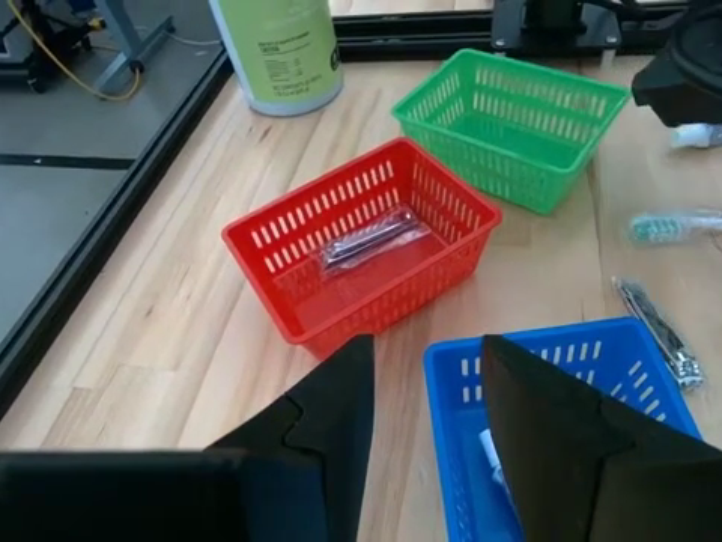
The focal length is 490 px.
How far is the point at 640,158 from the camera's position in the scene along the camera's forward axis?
0.389m

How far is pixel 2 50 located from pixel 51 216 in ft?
3.761

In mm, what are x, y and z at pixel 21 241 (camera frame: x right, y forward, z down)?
(-1230, 1819, -106)

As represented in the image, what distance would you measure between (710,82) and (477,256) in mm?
156

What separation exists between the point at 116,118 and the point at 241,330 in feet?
7.590

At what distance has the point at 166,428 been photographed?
306 millimetres

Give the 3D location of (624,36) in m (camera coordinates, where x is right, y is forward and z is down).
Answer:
(0.265, 0.473, -0.235)

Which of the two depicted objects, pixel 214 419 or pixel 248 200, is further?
pixel 248 200

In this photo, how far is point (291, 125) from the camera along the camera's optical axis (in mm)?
495

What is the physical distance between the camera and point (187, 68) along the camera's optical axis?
2501 mm

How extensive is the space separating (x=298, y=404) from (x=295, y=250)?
0.293 metres

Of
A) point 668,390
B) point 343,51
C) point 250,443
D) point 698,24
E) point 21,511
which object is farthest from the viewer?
point 343,51

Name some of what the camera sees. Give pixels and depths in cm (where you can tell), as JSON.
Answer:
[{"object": "blue basket", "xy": [581, 371]}, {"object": "red basket", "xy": [376, 241], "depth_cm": 36.4}]

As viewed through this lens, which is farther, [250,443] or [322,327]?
[322,327]

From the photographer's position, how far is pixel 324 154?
1.504ft

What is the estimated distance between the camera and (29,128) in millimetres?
2331

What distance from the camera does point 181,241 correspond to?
0.412 meters

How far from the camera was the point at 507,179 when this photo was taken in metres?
0.365
